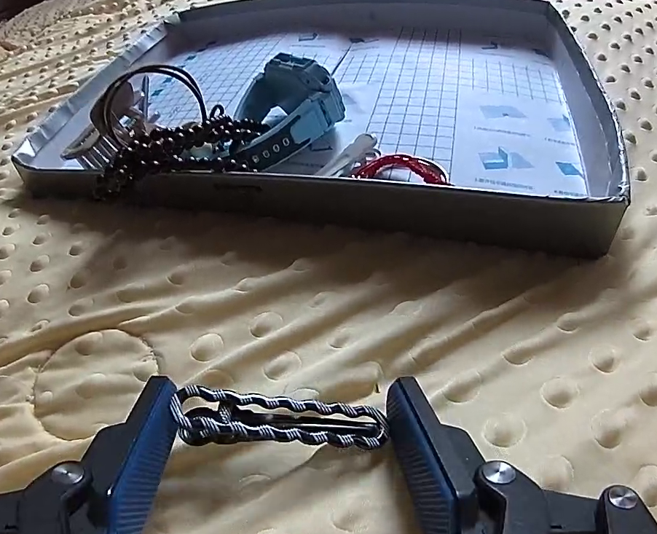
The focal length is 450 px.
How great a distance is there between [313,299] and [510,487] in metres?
0.10

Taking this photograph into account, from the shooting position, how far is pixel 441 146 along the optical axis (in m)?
0.23

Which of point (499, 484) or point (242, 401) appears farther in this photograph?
point (242, 401)

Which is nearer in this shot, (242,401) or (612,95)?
(242,401)

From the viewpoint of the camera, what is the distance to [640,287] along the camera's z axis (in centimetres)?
14.4

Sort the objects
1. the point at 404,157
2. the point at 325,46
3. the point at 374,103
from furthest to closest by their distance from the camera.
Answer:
the point at 325,46 > the point at 374,103 > the point at 404,157

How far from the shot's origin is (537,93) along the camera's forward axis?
0.823ft

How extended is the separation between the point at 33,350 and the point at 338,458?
127 millimetres

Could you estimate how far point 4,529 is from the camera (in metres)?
0.06

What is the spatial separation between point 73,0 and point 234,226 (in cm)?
92.7

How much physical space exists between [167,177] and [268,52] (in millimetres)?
190

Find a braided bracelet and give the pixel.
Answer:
(282, 418)

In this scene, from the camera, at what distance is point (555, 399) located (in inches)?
4.52

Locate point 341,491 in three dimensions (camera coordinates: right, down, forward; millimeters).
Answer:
(4, 57, 104)

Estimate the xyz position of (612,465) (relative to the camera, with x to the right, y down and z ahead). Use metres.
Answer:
(0.075, 0.050, 0.091)

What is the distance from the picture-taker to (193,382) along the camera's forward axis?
0.14m

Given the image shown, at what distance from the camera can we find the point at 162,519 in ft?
0.34

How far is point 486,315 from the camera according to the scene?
0.15 m
